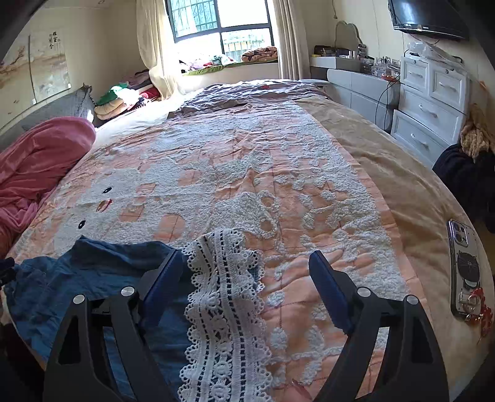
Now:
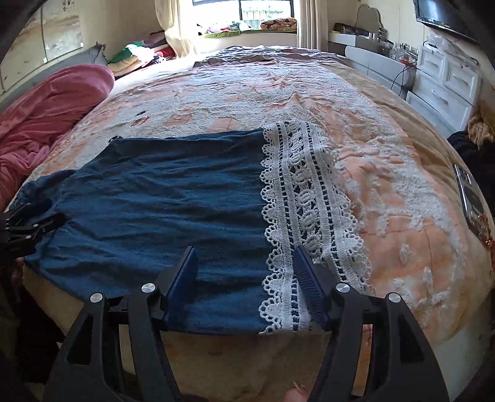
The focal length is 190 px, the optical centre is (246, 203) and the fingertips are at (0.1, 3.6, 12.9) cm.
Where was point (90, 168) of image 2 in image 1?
[63, 264]
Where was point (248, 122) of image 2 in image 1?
[193, 223]
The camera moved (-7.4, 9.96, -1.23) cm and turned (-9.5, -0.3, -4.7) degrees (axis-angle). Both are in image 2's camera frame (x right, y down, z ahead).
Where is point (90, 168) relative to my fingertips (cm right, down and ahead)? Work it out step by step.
Match in image 1: (63, 264)
Lens distortion: too large to triangulate
Depth: about 21.0 cm
Right of the camera: about -23.3 cm
Down from the camera: about -5.3 cm
From the fingertips = (right, down, depth) - fingertips = (-23.3, -5.3, 21.0) - (0.1, 3.6, 12.9) = (-23.4, -8.9, 8.1) cm
Between the fingers? no
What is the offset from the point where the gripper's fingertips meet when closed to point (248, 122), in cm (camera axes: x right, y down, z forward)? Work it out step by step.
Match in image 1: (193, 223)
Lens distortion: too large to triangulate
Depth: about 26.2 cm
Right of the camera: about 0.4 cm
Down from the camera: about -11.9 cm
From the fingertips = (right, down, depth) - fingertips = (0.4, -11.9, 26.2) - (0.1, 3.6, 12.9) = (0.3, -15.5, 13.3) cm
Between the fingers? no
